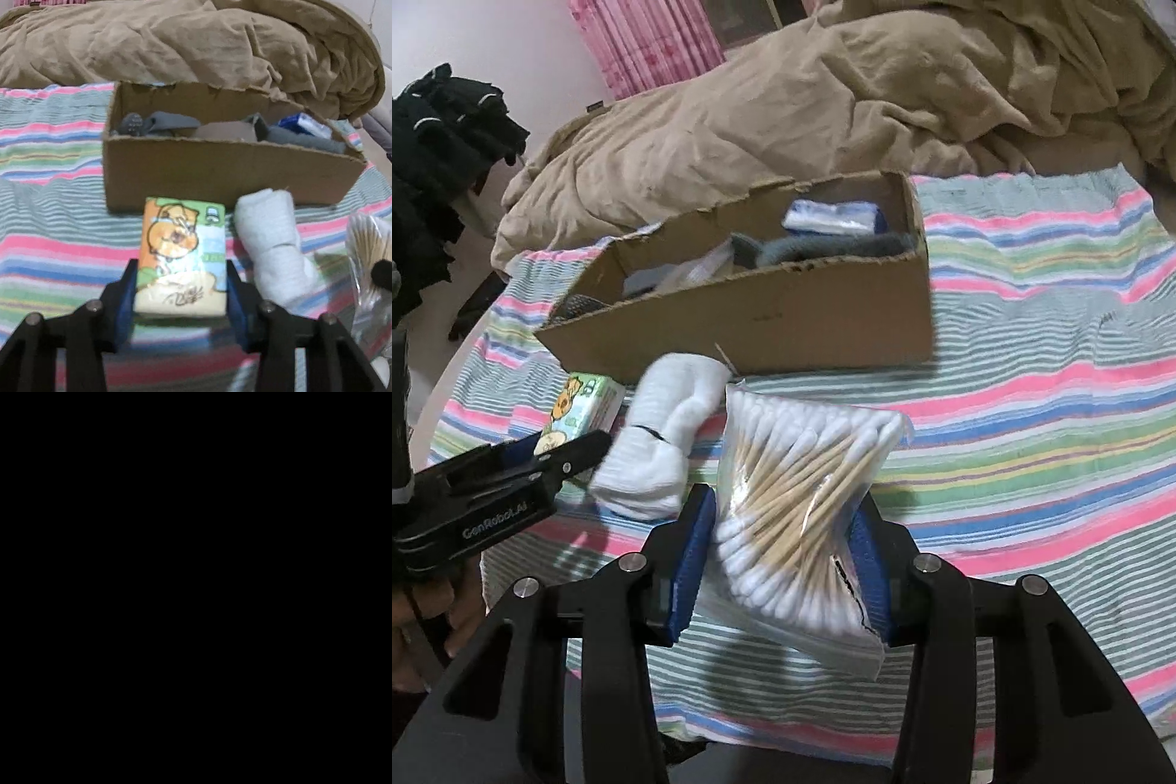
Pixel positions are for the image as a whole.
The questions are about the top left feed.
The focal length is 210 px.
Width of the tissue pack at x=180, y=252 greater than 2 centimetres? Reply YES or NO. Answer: YES
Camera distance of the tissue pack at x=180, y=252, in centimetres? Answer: 10.4 centimetres
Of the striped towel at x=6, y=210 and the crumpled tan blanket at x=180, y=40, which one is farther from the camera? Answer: The crumpled tan blanket
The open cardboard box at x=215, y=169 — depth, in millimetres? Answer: 133 millimetres
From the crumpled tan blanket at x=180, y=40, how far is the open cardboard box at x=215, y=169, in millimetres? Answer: 301 millimetres
